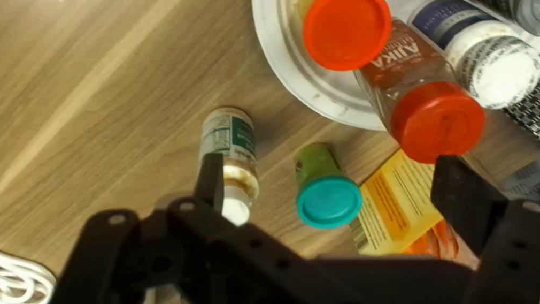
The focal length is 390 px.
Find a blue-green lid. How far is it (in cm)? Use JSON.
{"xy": [329, 198], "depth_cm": 29.9}
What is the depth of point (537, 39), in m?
0.274
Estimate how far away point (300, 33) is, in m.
0.274
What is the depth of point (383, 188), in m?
0.337
